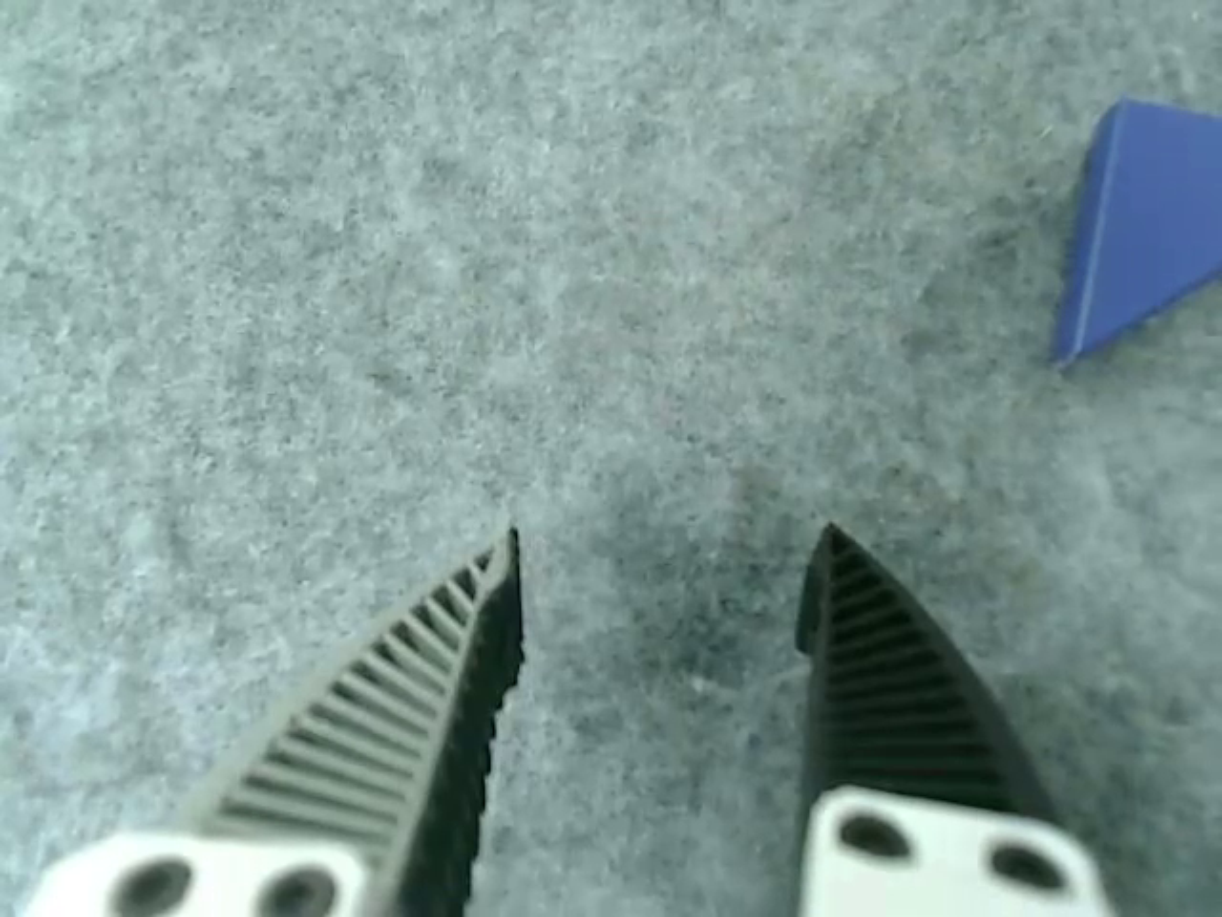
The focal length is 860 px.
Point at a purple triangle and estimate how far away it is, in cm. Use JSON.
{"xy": [1146, 218], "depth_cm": 14.6}
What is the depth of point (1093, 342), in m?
0.145
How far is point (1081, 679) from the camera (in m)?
0.141
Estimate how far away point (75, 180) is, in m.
0.181
